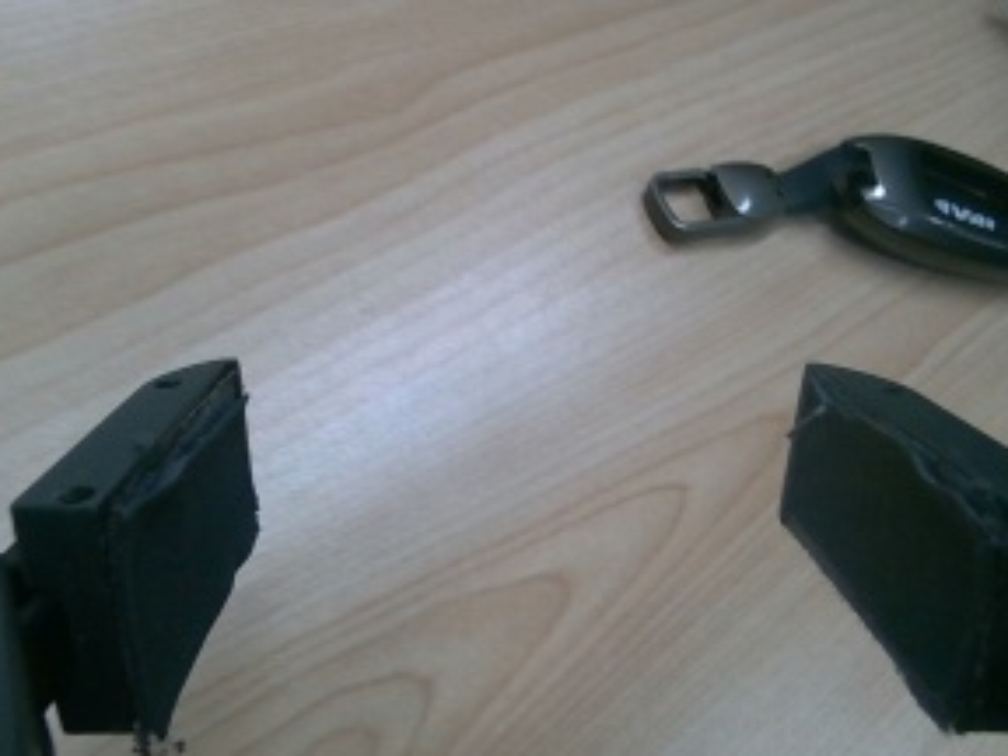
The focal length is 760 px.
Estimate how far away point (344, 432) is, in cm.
16.1
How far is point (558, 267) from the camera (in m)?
0.195
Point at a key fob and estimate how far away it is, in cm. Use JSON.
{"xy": [936, 208], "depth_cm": 22.3}
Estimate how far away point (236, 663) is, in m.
0.138
